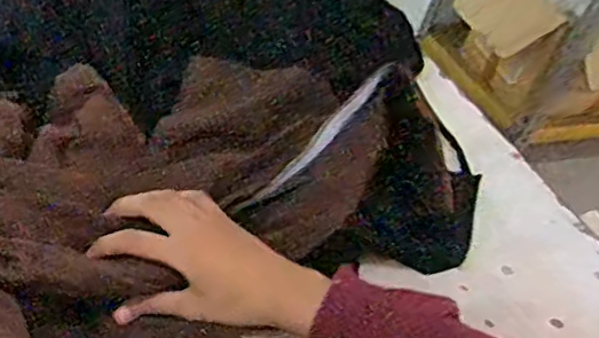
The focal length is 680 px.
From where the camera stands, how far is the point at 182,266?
18.52 inches

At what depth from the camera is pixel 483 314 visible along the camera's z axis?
1.877 feet

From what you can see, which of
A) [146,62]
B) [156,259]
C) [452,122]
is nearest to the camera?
[156,259]

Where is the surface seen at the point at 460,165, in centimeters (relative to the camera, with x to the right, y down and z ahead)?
(14.3, 0.1, 68.7)

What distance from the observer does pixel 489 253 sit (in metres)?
0.61

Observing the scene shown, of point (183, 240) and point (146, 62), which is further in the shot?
point (146, 62)

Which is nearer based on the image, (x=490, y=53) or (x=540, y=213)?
(x=540, y=213)

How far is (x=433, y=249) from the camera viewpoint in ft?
1.93

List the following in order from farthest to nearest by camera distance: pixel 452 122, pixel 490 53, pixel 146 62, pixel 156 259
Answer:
pixel 490 53 → pixel 452 122 → pixel 146 62 → pixel 156 259

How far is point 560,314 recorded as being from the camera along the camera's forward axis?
58.4 centimetres

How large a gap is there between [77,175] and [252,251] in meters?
0.15

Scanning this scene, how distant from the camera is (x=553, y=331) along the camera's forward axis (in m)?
0.57

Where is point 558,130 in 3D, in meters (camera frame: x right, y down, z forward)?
(0.675, -0.090, 2.081)

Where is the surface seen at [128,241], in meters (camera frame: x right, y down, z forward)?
(-0.122, 0.051, 0.469)

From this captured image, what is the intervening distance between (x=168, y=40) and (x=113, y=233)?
23.8 cm

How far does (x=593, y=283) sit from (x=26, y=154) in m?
0.47

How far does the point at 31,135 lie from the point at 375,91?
271 millimetres

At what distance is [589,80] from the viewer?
1.75 meters

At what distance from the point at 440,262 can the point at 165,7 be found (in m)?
0.34

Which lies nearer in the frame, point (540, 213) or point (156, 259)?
point (156, 259)

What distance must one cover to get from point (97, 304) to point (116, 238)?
0.06 metres

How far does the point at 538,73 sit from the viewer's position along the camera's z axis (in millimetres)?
1856

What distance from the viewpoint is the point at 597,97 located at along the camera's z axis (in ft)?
6.04
